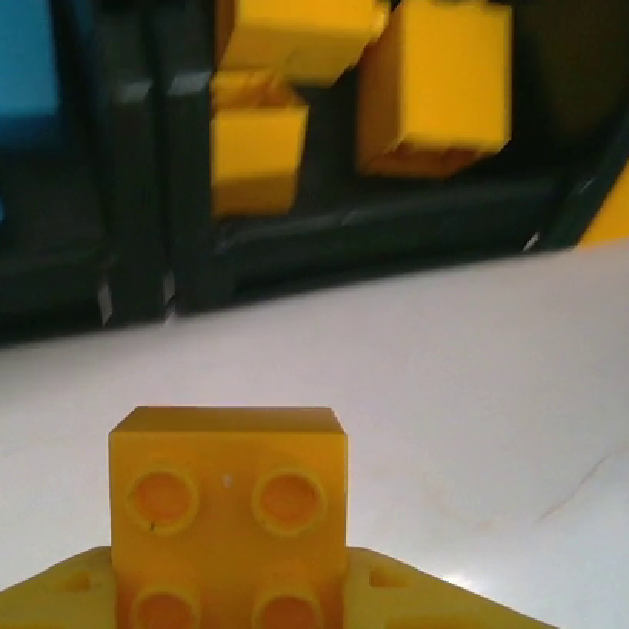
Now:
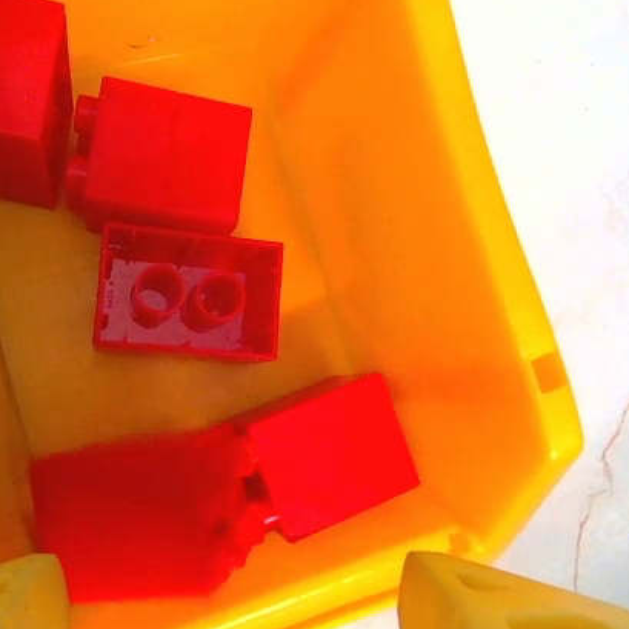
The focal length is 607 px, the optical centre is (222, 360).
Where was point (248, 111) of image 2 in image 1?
out of view
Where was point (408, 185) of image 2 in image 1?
out of view
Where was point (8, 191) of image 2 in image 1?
out of view
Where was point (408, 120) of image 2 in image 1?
out of view
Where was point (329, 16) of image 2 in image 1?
out of view
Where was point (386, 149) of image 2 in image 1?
out of view
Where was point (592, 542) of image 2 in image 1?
out of view
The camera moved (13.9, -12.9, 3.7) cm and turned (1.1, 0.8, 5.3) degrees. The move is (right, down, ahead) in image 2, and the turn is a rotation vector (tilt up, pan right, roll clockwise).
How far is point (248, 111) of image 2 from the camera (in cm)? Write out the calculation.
Same point in image 1: out of view, so can't triangulate
Estimated depth ≈ 15.2 cm
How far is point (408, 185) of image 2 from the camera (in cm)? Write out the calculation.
Same point in image 1: out of view, so can't triangulate
Estimated depth ≈ 13.2 cm
